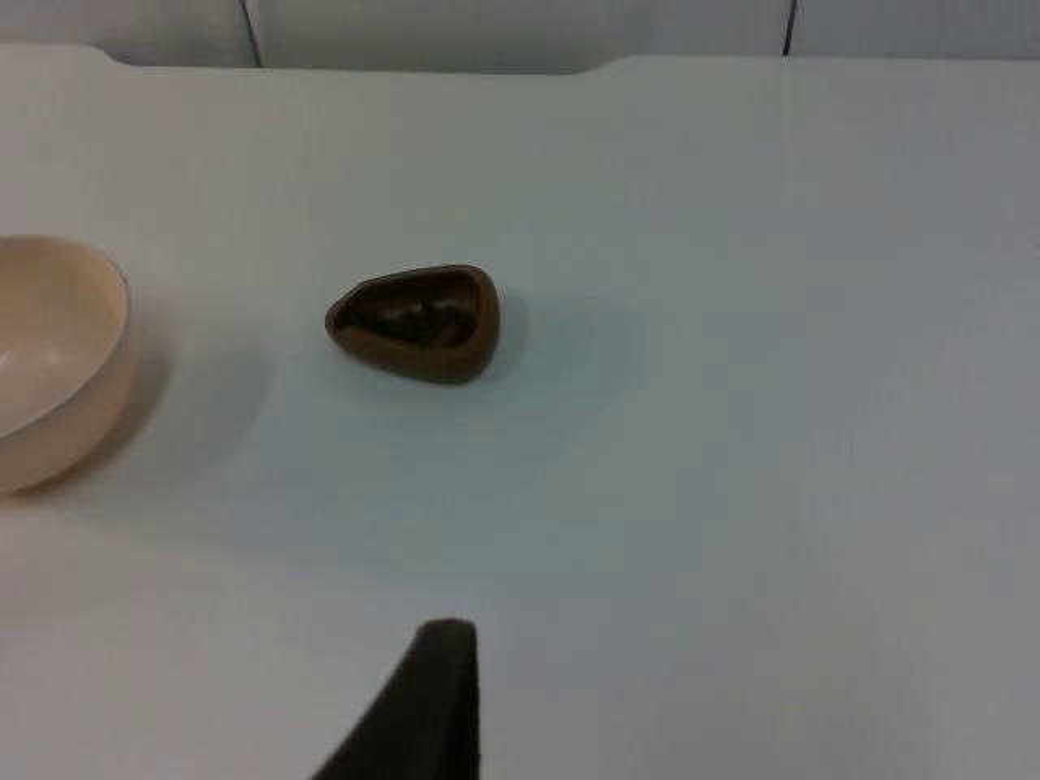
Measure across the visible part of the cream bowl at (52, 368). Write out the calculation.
Physical size ≈ 11.9 cm
Edges: (69, 241), (69, 468)
Apparent size = 468 − 241 = 227 px
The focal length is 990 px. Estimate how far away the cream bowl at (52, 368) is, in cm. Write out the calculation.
Distance = focal length × physical size ÷ apparent size = 990 × 11.9 ÷ 227 = 51.9 cm
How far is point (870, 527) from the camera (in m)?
0.46
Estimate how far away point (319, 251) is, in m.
0.61
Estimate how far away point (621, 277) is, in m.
0.58
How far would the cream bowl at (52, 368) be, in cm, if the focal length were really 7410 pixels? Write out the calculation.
Distance = focal length × physical size ÷ apparent size = 7410 × 11.9 ÷ 227 = 388.5 cm
